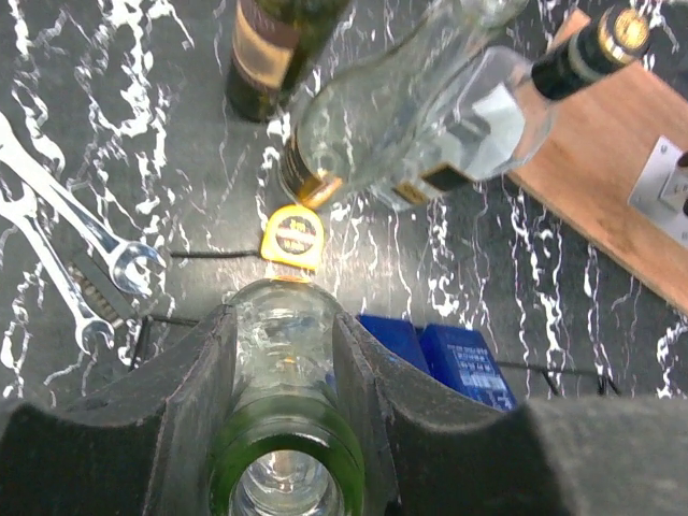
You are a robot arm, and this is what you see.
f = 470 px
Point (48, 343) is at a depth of 38.6 centimetres.
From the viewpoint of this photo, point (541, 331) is 54.2 centimetres away.
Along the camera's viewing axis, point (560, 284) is 55.5 centimetres out.
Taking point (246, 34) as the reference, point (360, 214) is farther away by 15.9 centimetres.
